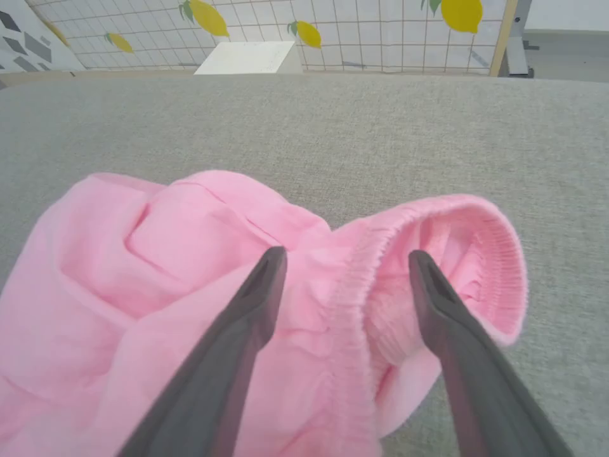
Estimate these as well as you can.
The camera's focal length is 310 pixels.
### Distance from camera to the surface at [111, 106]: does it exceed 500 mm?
no

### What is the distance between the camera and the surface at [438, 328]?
77 mm

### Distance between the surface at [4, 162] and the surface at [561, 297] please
425 mm

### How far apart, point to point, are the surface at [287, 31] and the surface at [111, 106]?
534 mm

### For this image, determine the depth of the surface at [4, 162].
291 mm

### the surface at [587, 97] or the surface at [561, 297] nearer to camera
the surface at [561, 297]

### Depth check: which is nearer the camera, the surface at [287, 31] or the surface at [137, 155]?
the surface at [137, 155]

